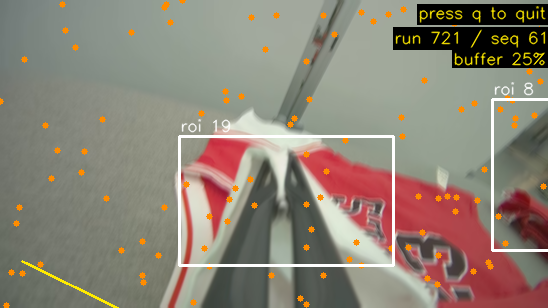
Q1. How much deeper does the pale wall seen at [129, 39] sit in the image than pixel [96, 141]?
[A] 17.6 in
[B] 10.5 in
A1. B

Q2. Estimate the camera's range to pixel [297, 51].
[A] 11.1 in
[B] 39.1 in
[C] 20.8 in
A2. C

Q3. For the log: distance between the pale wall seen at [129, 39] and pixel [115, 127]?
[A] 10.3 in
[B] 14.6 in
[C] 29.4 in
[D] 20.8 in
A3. B

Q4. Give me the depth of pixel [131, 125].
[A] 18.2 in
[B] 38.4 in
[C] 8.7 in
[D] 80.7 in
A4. C

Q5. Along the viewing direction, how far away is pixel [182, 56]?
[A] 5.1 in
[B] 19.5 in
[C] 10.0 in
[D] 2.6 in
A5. B

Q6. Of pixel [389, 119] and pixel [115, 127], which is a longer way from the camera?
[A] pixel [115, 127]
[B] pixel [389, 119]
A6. B

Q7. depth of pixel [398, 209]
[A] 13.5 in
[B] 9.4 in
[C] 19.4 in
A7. B

